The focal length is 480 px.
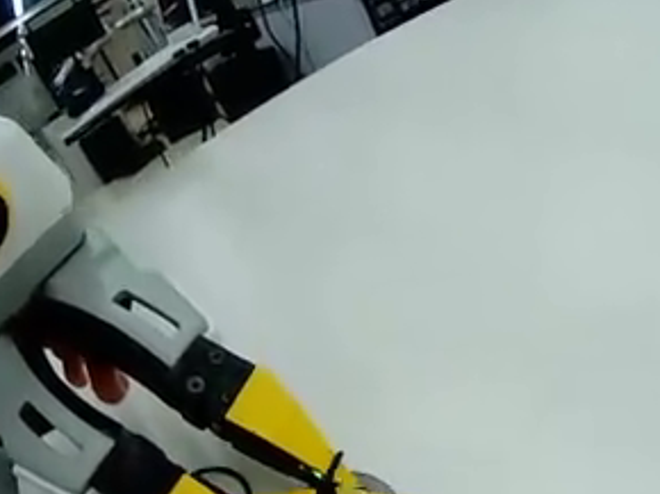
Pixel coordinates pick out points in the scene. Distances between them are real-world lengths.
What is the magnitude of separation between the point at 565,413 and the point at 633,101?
0.250m

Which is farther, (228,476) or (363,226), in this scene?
(363,226)

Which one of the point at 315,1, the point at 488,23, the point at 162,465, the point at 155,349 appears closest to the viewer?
the point at 162,465

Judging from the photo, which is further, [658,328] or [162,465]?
[658,328]

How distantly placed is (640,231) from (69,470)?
0.251m

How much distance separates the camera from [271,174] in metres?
0.415

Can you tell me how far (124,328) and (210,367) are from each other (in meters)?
0.032

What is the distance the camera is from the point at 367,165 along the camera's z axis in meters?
0.356

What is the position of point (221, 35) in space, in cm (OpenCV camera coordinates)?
(-15.6, -31.3, 65.0)

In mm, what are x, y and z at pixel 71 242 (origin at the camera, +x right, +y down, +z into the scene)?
(-93, -2, 156)

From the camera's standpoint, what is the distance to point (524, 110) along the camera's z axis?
33.1cm

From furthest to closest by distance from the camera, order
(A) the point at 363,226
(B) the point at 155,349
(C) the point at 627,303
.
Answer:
(A) the point at 363,226, (C) the point at 627,303, (B) the point at 155,349

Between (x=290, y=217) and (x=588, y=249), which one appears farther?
(x=290, y=217)

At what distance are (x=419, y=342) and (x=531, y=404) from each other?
0.193ft

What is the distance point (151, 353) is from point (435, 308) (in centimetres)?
12.8

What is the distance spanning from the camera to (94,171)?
3516 mm

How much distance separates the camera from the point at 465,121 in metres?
0.352

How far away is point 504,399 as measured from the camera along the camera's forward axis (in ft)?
0.540

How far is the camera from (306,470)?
0.139 metres

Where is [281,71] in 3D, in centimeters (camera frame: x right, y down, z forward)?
(-24.0, -88.5, 231.3)

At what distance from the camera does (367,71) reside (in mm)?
553

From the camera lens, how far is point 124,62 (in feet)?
13.754

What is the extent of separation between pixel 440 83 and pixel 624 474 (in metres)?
0.391
